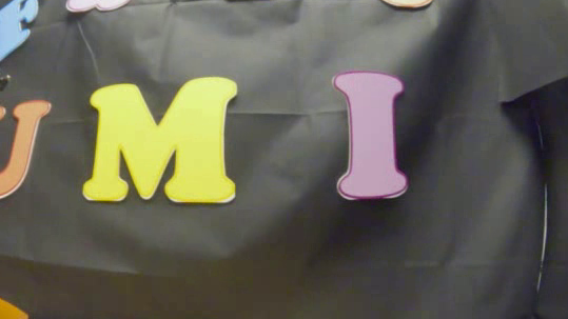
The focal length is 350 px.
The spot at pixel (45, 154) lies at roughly 674 mm from the camera.
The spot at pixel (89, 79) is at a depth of 736 mm.
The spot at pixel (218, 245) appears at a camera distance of 664 mm.
